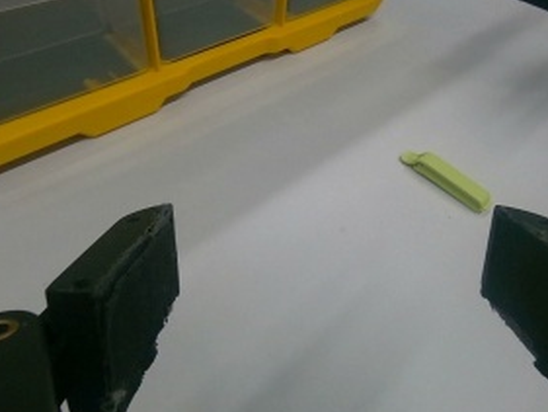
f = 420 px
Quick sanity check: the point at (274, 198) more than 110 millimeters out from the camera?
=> Yes
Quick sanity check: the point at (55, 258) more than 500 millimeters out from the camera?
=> No
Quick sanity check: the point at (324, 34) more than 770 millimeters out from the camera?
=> No
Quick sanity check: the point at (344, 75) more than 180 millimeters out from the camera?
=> Yes
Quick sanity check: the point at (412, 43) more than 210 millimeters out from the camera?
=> Yes
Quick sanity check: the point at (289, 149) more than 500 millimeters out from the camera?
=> No
